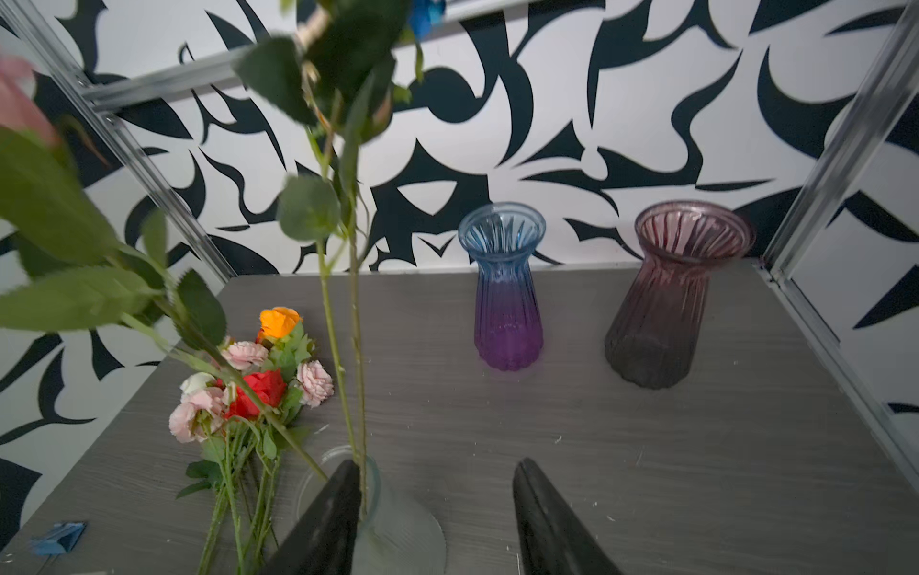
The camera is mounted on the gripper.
With depth measured from the camera, does `depth(the green leaf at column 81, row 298) > depth(the vase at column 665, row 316)` hold?
No.

If a pointer moved straight across the picture from left to right, would it pass the vase before the green leaf?
No.

Which edge of the image, left or right, should be trimmed inward to remove the green leaf while keeping the vase?
Left.

A list sorted from nearest to farthest from the camera puts the green leaf before the vase. Is that order wrong or correct?
Correct.

